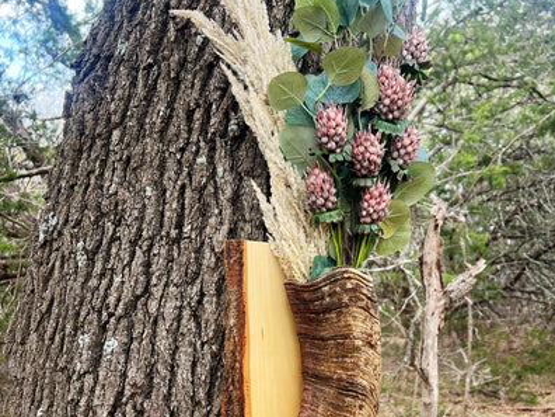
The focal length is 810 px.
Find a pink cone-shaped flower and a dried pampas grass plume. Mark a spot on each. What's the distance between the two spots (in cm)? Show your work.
Pink cone-shaped flower: at (394, 93), depth ~ 89.4 cm
Dried pampas grass plume: at (261, 118), depth ~ 89.4 cm
Offset across the image ~ 15.0 cm
Depth offset = 89.4 - 89.4 = 0.0 cm
Straight-line distance = sqrt(offset across the image**2 + depth offset**2) = sqrt(15.0**2 + 0.0**2) = 15.0 cm
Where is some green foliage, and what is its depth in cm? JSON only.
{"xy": [355, 89], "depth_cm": 89.6}
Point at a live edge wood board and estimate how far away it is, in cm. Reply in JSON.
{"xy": [258, 367], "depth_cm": 87.0}
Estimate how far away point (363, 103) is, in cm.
89.9
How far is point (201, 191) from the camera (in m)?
0.917
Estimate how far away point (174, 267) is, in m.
0.904
